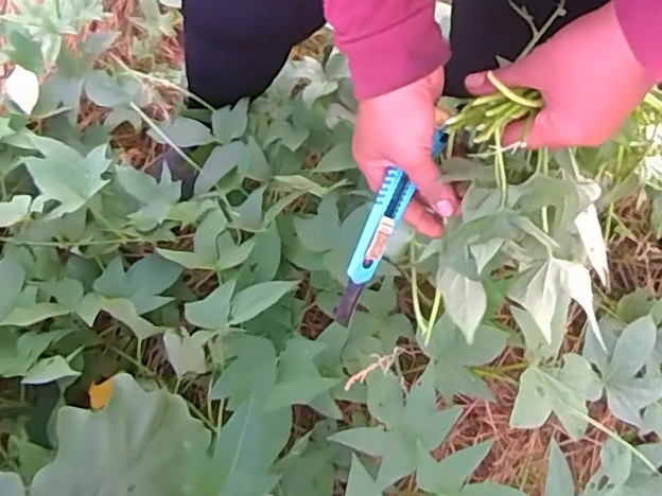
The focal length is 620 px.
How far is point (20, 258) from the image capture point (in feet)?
2.64

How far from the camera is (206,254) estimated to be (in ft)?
2.48

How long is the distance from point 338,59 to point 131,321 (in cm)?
43.8

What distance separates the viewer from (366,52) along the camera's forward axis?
1.343 feet

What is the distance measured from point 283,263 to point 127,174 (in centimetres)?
21.7

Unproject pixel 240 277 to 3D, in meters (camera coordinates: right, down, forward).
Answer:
(-0.109, 0.035, 0.743)

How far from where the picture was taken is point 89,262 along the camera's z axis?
832 mm

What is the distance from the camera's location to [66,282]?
80.3 centimetres

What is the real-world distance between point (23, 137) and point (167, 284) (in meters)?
0.26

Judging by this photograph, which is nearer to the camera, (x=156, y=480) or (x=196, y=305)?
(x=156, y=480)

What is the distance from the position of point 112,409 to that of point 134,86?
0.52 m

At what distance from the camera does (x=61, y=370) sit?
0.71 metres

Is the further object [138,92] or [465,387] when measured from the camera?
[138,92]

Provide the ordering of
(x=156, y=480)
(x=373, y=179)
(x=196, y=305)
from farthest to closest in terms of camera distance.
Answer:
(x=196, y=305) → (x=156, y=480) → (x=373, y=179)

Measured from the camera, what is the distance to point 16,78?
0.81 m

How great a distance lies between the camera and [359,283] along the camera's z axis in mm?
486

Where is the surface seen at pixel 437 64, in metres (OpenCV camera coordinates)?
(0.073, -0.126, 0.425)

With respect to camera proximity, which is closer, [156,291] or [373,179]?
[373,179]

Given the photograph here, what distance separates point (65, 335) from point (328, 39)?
20.59 inches

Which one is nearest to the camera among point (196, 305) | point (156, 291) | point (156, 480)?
point (156, 480)

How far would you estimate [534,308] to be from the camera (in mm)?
480

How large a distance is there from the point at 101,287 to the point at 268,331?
0.22 meters

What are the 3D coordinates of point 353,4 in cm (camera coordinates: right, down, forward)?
(1.5, -15.6, 39.8)
